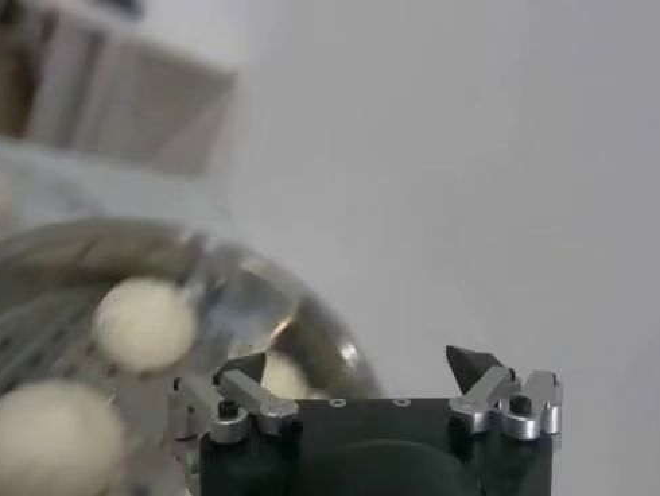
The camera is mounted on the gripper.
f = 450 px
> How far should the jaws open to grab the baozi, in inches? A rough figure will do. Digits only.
3
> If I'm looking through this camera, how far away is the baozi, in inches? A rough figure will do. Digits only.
13
